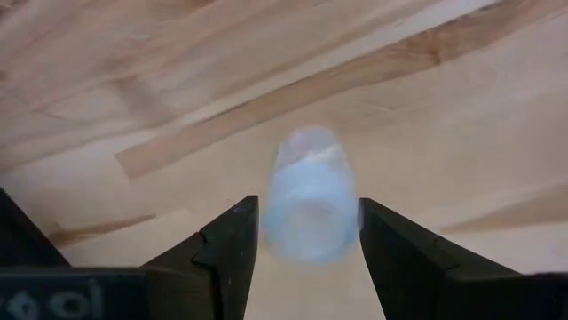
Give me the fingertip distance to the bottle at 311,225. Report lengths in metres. About 0.012 m.
